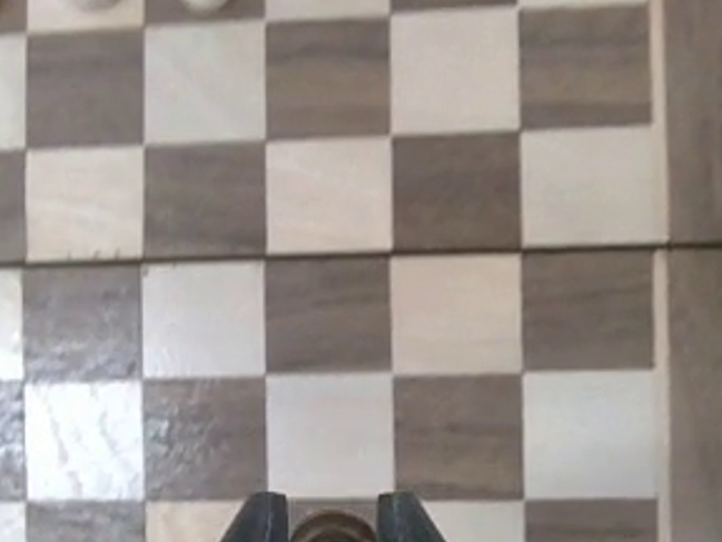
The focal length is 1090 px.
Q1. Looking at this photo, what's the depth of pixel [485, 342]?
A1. Depth: 259 mm.

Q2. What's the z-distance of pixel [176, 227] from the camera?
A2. Close to 270 mm.

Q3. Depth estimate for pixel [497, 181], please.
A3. About 264 mm.

